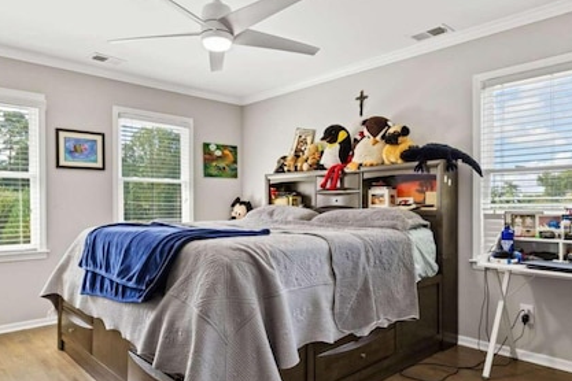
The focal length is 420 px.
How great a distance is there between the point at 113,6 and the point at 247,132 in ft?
9.05

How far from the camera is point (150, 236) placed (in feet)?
7.44

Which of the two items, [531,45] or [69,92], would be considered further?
[69,92]

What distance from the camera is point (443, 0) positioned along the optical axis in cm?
300

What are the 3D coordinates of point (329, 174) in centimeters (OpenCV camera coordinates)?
(42, -15, 413)

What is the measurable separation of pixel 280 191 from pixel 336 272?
257cm

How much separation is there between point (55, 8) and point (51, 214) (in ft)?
6.32

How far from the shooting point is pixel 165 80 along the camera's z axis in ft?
15.7

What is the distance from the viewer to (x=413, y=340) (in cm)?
305

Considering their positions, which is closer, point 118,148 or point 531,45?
point 531,45

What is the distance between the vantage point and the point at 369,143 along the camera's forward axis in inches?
154

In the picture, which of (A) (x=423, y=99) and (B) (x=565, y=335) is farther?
(A) (x=423, y=99)

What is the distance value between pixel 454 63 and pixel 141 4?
250 cm

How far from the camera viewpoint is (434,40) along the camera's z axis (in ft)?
12.0

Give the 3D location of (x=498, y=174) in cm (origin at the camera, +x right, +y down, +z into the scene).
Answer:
(165, -12, 337)

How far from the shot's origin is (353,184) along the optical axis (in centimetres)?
399

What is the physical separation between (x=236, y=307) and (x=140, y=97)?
3.57m

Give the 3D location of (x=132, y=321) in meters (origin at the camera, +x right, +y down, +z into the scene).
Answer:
(-0.80, 0.69, 2.17)

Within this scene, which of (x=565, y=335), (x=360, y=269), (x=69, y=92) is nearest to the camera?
(x=360, y=269)

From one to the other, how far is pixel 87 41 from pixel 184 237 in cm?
249

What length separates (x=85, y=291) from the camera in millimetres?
2586

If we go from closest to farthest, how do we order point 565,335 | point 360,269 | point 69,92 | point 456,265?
point 360,269 → point 565,335 → point 456,265 → point 69,92

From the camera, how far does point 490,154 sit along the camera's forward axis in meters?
3.41
